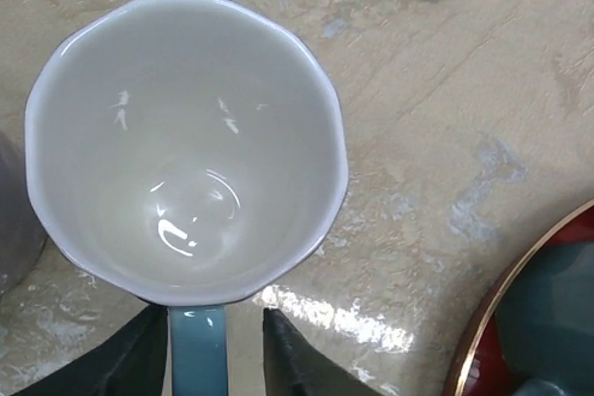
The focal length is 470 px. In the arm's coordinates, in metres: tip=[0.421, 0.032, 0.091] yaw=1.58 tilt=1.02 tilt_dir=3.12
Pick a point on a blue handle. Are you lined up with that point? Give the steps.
Blue handle: at (199, 365)
Where the gripper would land, going straight down: (214, 319)
Offset right in the image ≈ -0.004 m
Offset up in the image ≈ -0.012 m
Image right, in the arm's axes = (cos(yaw), sin(yaw)) = (cos(1.58), sin(1.58)) = (-0.009, 1.000)
Image up, in the arm's axes = (-sin(yaw), cos(yaw)) = (-1.000, -0.009)
Move = offset right · image right + offset up · image up = -0.004 · (-0.009, 1.000) + (-0.012) · (-1.000, -0.009) = (0.012, -0.004) m
Goal = tip + move = (0.421, 0.032) + (0.012, -0.004) = (0.433, 0.028) m
Length of the move = √(0.012² + (-0.004)²) = 0.013 m
Lined up (within 0.02 m)? 0.013 < 0.02, so yes
